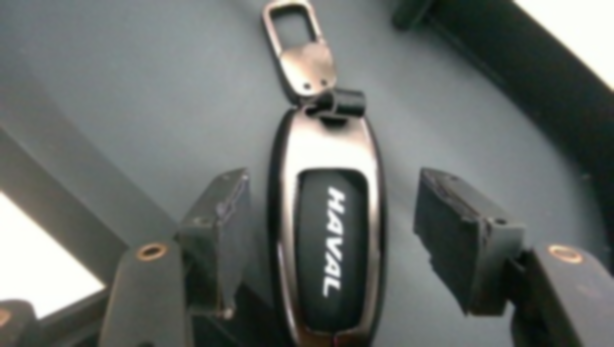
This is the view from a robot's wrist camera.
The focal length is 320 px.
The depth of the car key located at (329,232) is 9 cm.
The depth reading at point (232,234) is 8 cm.
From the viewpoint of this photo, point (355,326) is 8 cm away.
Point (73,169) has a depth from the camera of 11 cm.
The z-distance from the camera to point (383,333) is 12 cm.
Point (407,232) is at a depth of 12 cm.
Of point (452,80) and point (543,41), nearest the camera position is point (543,41).
